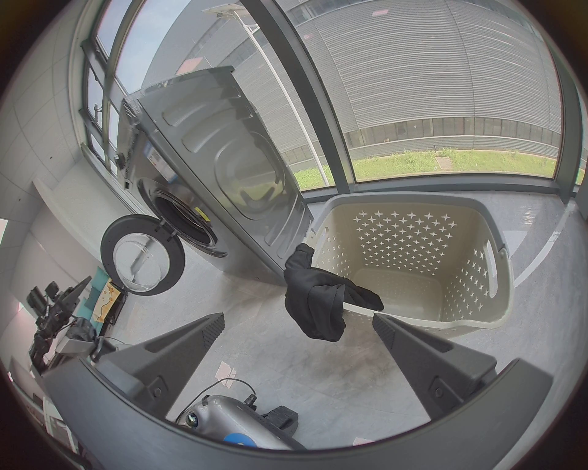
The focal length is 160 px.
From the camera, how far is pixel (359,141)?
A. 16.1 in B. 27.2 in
B.
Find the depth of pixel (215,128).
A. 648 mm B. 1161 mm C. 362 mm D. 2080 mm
C.
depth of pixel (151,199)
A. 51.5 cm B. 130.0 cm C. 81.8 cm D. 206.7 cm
A.
